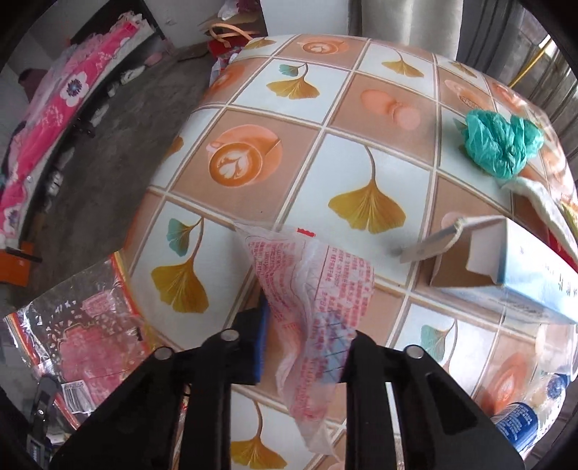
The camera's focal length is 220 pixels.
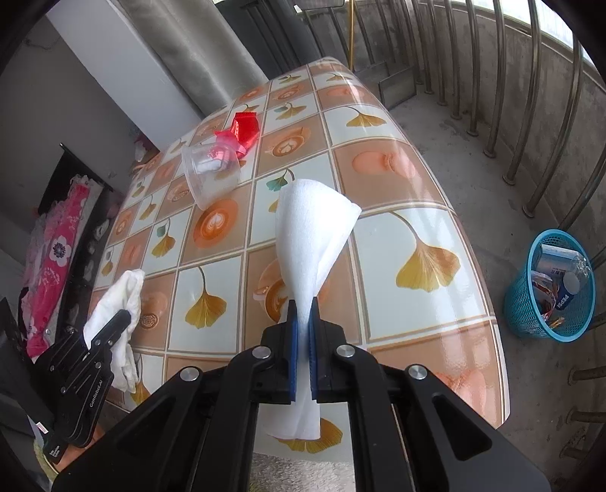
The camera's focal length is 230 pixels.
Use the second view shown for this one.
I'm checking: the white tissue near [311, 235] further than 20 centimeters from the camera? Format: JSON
{"estimate": false}
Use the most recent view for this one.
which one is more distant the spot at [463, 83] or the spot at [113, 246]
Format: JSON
{"estimate": "spot at [463, 83]"}
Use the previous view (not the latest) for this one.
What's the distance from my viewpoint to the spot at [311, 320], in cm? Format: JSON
{"estimate_cm": 8.6}
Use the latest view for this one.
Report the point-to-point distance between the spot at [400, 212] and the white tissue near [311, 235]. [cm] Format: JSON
{"estimate_cm": 9.6}
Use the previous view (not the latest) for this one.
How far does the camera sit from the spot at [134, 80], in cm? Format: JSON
{"estimate_cm": 114.9}
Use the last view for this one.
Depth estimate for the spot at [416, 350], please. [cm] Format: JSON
{"estimate_cm": 12.5}
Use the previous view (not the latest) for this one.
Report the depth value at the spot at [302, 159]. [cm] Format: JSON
{"estimate_cm": 15.8}
